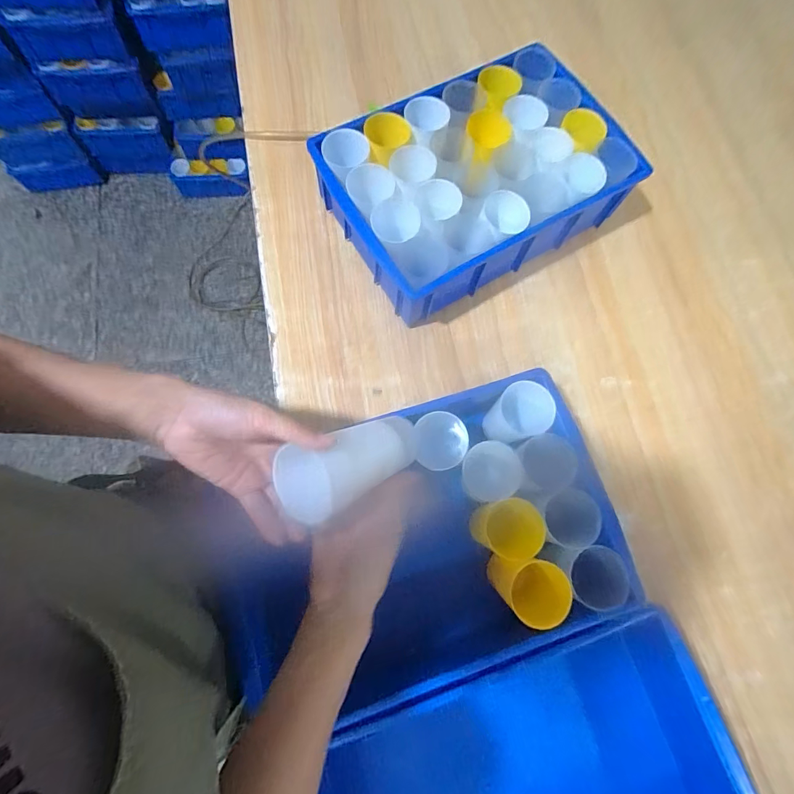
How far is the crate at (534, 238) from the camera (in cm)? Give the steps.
Edges: (347, 241), (599, 102)
Physical size ≈ 42.6 cm
Size in the image = √((599 − 347)² + (241 − 102)²) = 288 px
Focal length ≈ 410 px
Distance from the camera = focal length × physical size / size in the image = 410 × 42.6 / 288 = 60.6 cm
